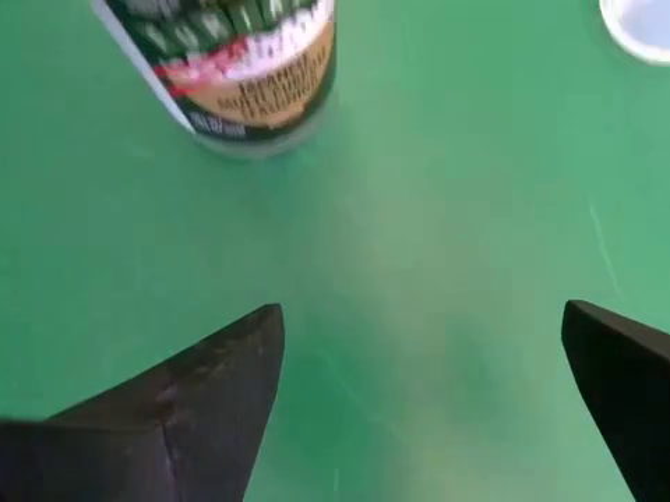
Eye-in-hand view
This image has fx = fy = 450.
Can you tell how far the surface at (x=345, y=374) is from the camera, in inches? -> 5.7 in
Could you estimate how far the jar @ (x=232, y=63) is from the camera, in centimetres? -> 10.1 cm
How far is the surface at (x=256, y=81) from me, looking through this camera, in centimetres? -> 10.8 cm
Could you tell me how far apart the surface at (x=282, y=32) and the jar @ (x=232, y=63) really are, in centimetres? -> 1.3 cm
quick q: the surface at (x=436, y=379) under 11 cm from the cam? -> Nope
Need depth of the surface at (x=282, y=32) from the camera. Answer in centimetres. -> 9.8 cm
